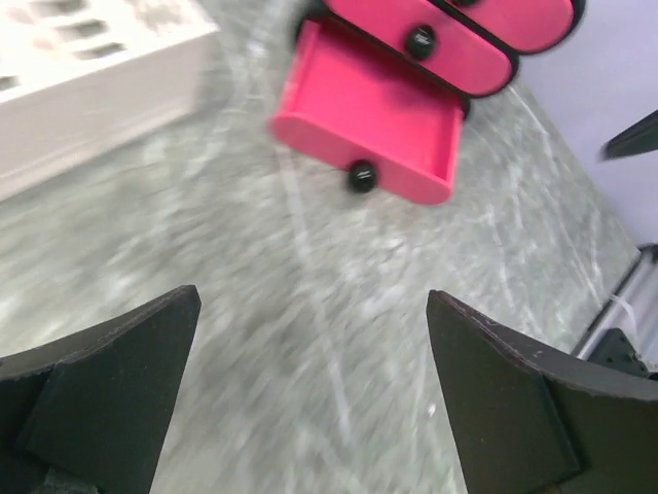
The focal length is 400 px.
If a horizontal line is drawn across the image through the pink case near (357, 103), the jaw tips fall below it.
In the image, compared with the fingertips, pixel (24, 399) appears lower.
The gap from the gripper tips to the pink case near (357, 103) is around 29.7 centimetres.
